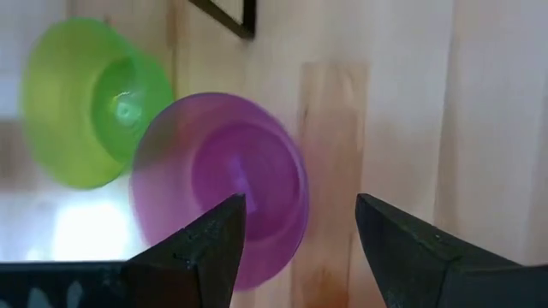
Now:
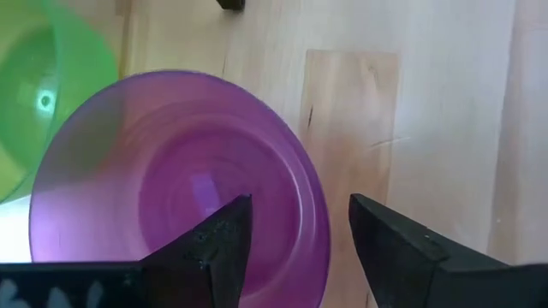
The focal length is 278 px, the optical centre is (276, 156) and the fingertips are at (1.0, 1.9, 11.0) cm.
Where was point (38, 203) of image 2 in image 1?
[134, 179]
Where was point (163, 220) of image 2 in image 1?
[208, 189]
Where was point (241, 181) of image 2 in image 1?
[259, 162]
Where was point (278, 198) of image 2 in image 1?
[284, 172]
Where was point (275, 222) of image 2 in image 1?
[283, 188]
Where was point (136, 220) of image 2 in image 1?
[192, 190]
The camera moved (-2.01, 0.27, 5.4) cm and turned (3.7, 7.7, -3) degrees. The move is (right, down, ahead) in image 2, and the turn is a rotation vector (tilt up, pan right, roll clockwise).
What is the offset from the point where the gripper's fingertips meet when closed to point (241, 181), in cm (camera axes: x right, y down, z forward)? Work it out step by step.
Same point in image 1: (259, 162)
Lens distortion: small
With the camera's turn undone = (259, 162) rotated by (-3.7, -7.7, 3) degrees = (220, 178)
Disparity in x = 220 − 241 = -21 px
Pixels from centre = 220 − 276 = -56 px
Depth = (focal length × move right − pixels from centre × move ahead) / disparity = (278 × (-2.01) − (-56) × 5.4) / (-21) = (-558.78 − (-302.4)) / (-21) = -256.38 / (-21) = 12.2 cm
Right of the camera = (x − centre x) × depth / focal length = (241 − 276) × 12.2 / 278 = -1.5 cm
Down from the camera = (y − centre y) × depth / focal length = (181 − 156) × 12.2 / 278 = 1.1 cm
Offset = (right, down, depth) − fingertips = (-1.5, 1.1, 12.2) − (1.0, 1.9, 11.0) = (-2.5, -0.8, 1.2) cm
Between the fingers? maybe
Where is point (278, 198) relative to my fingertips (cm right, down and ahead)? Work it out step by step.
Same point in image 1: (284, 172)
Lens distortion: small
With the camera's turn undone = (284, 172) rotated by (-3.7, -7.7, 3) degrees = (245, 190)
Disparity in x = 245 − 278 = -33 px
Pixels from centre = 245 − 276 = -31 px
Depth = (focal length × move right − pixels from centre × move ahead) / disparity = (278 × (-2.01) − (-31) × 5.4) / (-33) = (-558.78 − (-167.4)) / (-33) = -391.38 / (-33) = 11.9 cm
Right of the camera = (x − centre x) × depth / focal length = (278 − 276) × 11.9 / 278 = 0.1 cm
Down from the camera = (y − centre y) × depth / focal length = (198 − 156) × 11.9 / 278 = 1.8 cm
Offset = (right, down, depth) − fingertips = (0.1, 1.8, 11.9) − (1.0, 1.9, 11.0) = (-0.9, -0.1, 0.9) cm
Between the fingers? maybe
